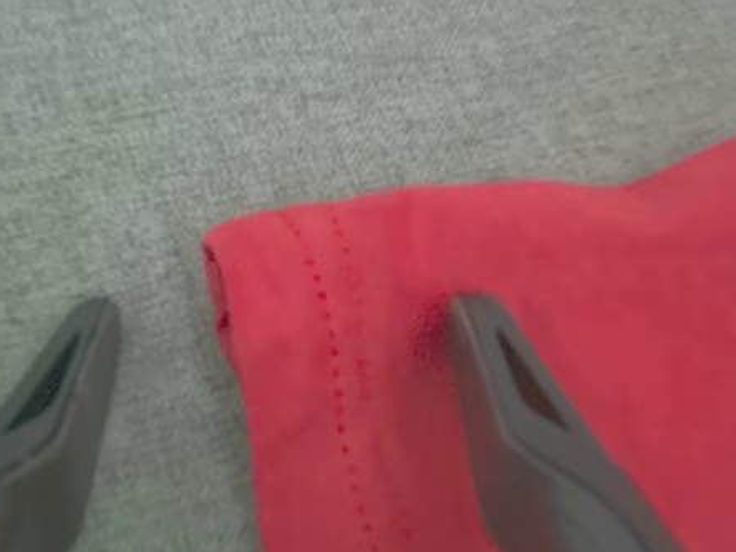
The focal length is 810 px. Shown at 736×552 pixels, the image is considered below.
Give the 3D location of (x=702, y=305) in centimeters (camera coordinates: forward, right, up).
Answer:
(12.3, 4.9, -0.4)

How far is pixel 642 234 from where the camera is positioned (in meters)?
0.123

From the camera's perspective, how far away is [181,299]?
0.099m

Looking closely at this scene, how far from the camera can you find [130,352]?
0.094m

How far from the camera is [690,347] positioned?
120mm

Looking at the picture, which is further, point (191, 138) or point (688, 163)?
point (688, 163)

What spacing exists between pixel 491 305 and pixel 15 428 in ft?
0.195

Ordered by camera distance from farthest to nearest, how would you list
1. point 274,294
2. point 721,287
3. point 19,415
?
point 721,287 > point 274,294 > point 19,415

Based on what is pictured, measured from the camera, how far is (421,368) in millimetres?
107

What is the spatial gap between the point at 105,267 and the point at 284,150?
3.0 centimetres

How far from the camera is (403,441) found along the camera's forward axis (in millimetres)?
103

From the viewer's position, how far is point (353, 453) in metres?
0.100

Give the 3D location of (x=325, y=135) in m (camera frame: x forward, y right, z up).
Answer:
(0.113, -0.006, 0.020)

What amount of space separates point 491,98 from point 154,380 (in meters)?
0.066

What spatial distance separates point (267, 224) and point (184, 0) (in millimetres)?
37

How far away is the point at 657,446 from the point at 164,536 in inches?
2.66

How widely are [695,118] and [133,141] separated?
0.090 m

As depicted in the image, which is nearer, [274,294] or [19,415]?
[19,415]

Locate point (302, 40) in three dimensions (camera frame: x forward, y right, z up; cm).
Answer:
(11.8, -1.0, 3.5)

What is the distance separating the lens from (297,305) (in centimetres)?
10.3

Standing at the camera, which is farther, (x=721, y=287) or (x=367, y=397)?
(x=721, y=287)

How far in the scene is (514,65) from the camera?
0.128 meters

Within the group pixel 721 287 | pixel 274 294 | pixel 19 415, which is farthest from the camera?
pixel 721 287
